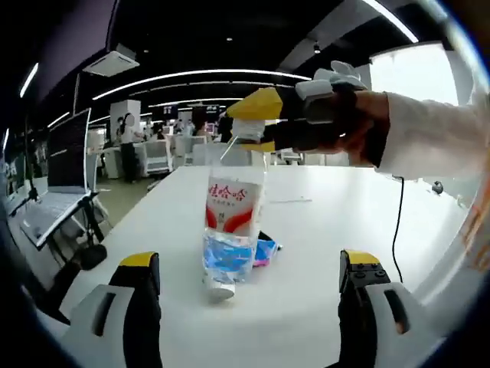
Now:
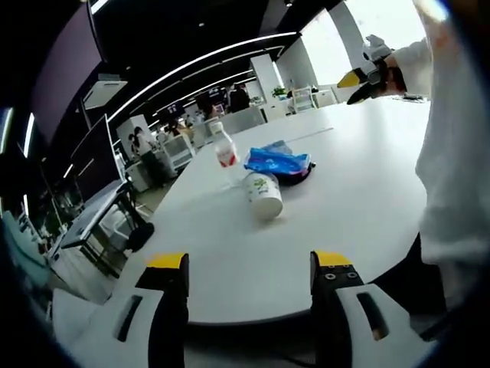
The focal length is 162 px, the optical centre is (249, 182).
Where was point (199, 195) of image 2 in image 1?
[157, 235]
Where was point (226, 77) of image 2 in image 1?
[229, 97]
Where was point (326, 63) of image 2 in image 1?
hidden
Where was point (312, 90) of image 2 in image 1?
hidden
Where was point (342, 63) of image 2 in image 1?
hidden
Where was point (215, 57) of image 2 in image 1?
[227, 75]
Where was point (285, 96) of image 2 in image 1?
hidden
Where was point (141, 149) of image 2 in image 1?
[124, 136]
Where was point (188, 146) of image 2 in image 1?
[167, 155]
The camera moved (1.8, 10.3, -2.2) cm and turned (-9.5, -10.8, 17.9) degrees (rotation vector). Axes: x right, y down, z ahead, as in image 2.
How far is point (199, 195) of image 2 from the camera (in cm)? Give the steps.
In image 1: (157, 235)
Lens distortion: too large to triangulate
Depth by eye ≈ 47.4 cm
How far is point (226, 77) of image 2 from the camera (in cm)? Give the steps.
In image 1: (229, 97)
Lens distortion: too large to triangulate
Depth by eye ≈ 485.9 cm
